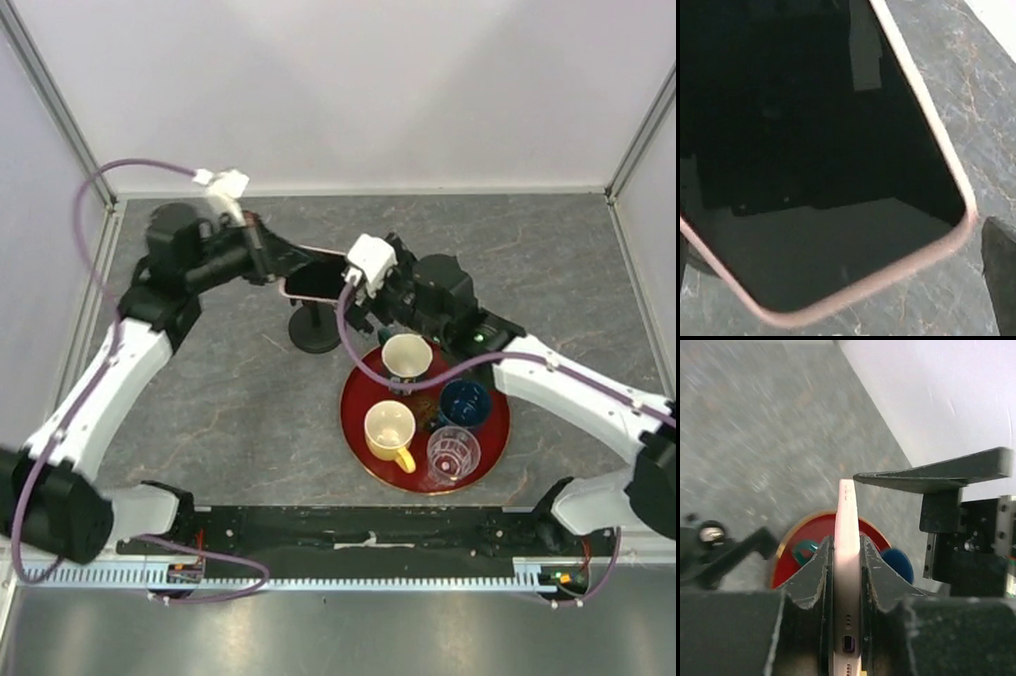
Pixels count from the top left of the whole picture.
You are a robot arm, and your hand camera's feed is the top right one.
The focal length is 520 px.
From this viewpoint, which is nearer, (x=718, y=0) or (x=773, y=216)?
(x=718, y=0)

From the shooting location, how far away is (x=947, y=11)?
0.57 m

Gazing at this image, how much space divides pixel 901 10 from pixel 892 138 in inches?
17.21

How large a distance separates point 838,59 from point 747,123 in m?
0.03

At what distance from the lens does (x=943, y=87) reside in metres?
0.52

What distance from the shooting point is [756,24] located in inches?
4.58

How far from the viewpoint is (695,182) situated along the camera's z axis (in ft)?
0.43

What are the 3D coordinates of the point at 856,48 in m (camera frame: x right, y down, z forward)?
(0.002, -0.029, 0.124)

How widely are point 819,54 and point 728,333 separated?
0.923 feet

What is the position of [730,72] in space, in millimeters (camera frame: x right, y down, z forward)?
(-28, -22, 120)

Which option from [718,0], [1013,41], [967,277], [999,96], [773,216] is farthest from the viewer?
[1013,41]

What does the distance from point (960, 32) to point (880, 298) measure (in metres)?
0.31

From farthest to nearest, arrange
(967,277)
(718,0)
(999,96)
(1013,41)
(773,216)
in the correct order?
1. (1013,41)
2. (999,96)
3. (967,277)
4. (773,216)
5. (718,0)

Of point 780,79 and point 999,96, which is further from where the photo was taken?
point 999,96

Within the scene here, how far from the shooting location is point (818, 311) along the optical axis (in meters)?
0.15

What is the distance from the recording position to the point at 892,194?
0.14 m

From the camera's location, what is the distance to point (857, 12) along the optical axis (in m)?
0.12

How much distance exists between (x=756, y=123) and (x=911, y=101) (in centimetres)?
4.0

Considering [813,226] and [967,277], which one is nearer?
[813,226]

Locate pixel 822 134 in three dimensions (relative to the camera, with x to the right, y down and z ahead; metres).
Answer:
(-0.007, -0.009, 0.131)

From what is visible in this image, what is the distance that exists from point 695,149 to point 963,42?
0.47m

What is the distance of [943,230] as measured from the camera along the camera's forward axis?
0.15 m

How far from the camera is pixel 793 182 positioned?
13.6 centimetres
